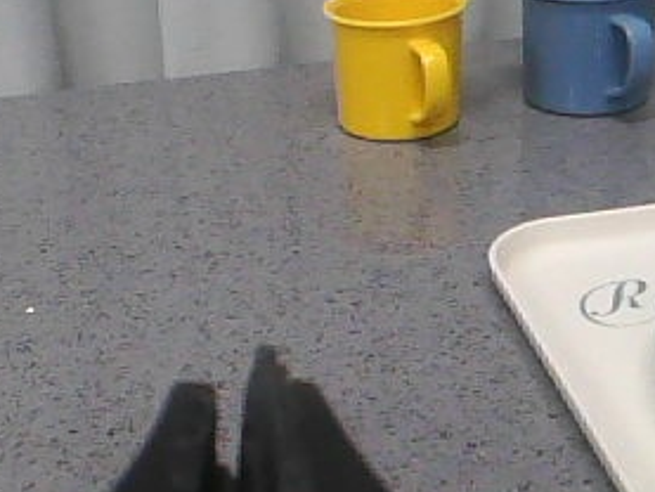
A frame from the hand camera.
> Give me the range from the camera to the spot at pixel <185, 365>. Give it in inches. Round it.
About 17 inches
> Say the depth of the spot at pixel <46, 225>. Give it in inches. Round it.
About 22 inches
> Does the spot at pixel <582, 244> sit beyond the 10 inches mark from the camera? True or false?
True
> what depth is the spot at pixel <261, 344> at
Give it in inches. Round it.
About 17 inches
